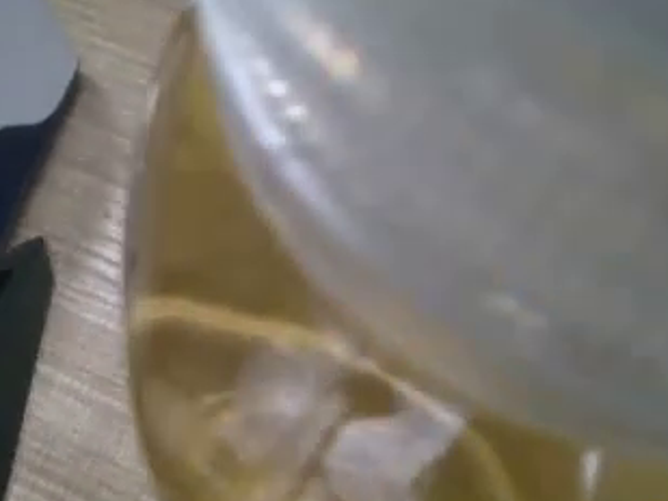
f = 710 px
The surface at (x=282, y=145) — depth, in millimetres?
I'd say 198mm.

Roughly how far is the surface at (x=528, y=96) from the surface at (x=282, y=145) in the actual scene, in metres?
About 0.070m apart.

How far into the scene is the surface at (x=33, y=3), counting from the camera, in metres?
That's 0.161m.

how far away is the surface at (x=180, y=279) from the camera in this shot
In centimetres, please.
17.5cm.

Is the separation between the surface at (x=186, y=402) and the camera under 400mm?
yes

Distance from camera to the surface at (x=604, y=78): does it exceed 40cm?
no

